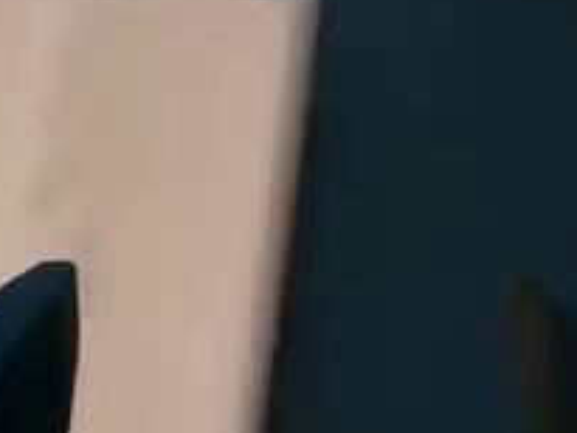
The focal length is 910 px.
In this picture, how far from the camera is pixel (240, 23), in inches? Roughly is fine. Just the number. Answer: 15
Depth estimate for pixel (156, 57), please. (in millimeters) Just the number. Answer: 389
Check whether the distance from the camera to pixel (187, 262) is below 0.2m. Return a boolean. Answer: False
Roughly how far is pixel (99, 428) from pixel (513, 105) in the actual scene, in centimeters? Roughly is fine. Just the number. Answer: 24
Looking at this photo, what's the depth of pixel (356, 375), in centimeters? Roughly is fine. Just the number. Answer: 39
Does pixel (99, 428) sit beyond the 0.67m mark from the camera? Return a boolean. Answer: False
